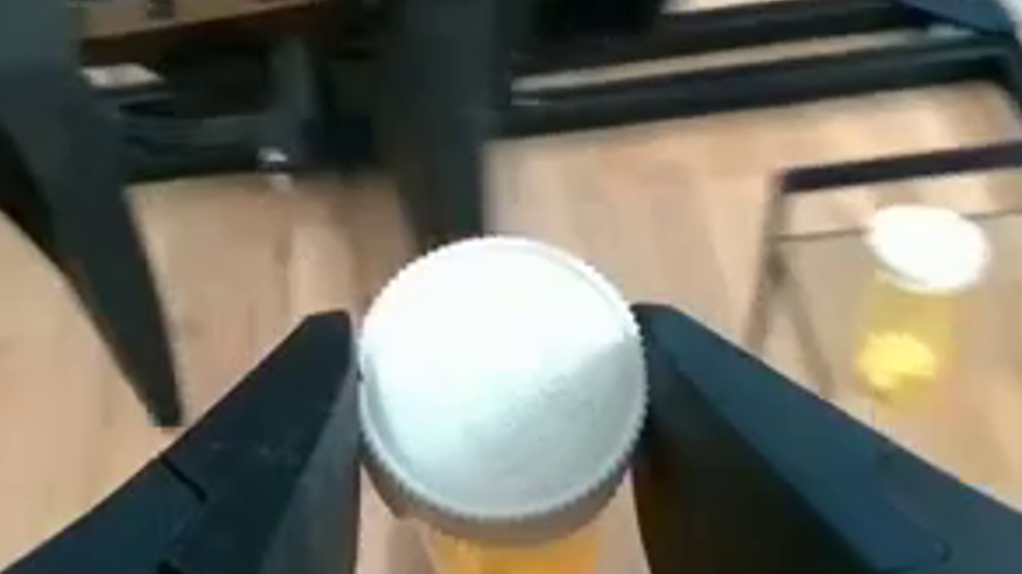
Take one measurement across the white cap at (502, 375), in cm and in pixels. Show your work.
Real size ≈ 2.5 cm
Edges: (502, 239), (502, 530)
Size in pixels = 530 - 239 = 291 px
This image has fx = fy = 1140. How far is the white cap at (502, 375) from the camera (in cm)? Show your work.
Depth = focal length · real size / size in pixels = 1140 · 2.5 / 291 = 9.8 cm
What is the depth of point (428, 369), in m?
0.098
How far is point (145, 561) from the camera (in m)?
0.061
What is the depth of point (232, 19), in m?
0.187
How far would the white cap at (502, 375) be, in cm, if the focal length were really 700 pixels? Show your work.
Depth = focal length · real size / size in pixels = 700 · 2.5 / 291 = 6.0 cm
